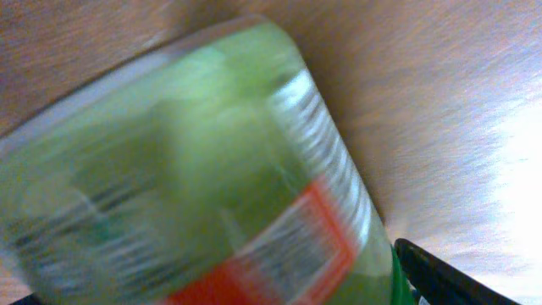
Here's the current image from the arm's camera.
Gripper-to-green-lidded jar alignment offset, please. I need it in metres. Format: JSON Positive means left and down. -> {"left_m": 0.03, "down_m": -0.02}
